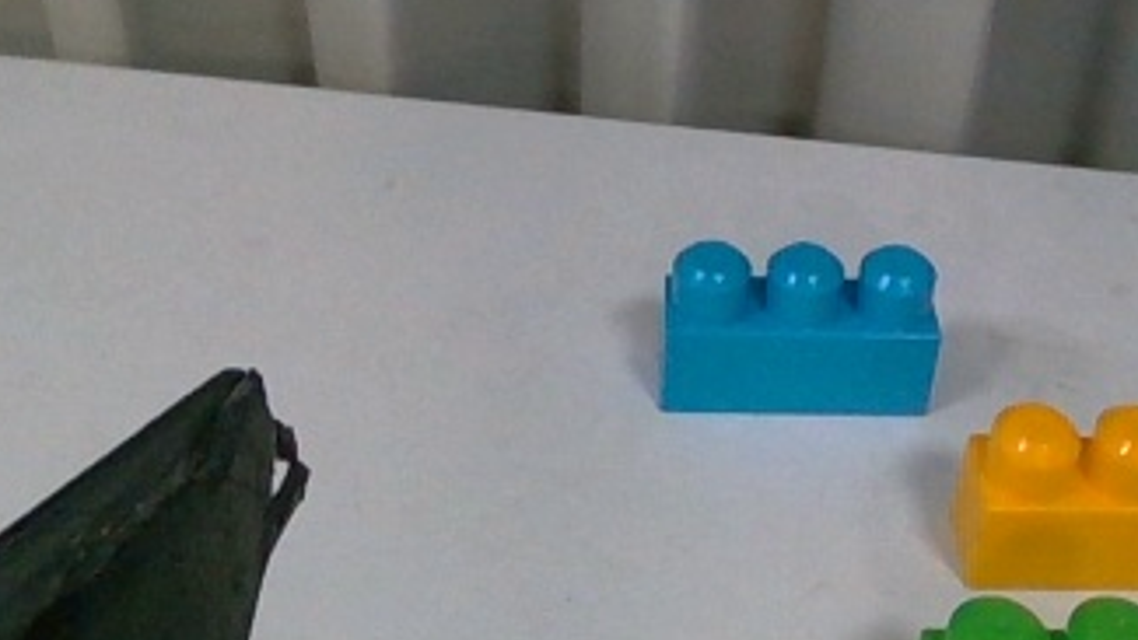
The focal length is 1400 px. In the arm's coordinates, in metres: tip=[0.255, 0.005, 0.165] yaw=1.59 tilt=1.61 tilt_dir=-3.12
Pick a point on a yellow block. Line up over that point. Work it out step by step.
Yellow block: pixel (1080, 498)
Where the gripper would land: below the image
Offset right in the image ≈ 0.111 m
Offset up in the image ≈ 0.248 m
Image right, in the arm's axes = (cos(yaw), sin(yaw)) = (cos(1.59), sin(1.59)) = (-0.019, 1.000)
Image up, in the arm's axes = (-sin(yaw), cos(yaw)) = (-1.000, -0.019)
Move = offset right · image right + offset up · image up = 0.111 · (-0.019, 1.000) + 0.248 · (-1.000, -0.019) = (-0.250, 0.106) m
Target = tip + move = (0.255, 0.005) + (-0.250, 0.106) = (0.005, 0.111) m
Distance to move = √((-0.250)² + 0.106²) = 0.272 m
Lined up already (within 0.02 m)? 0.272 ≥ 0.02, so no
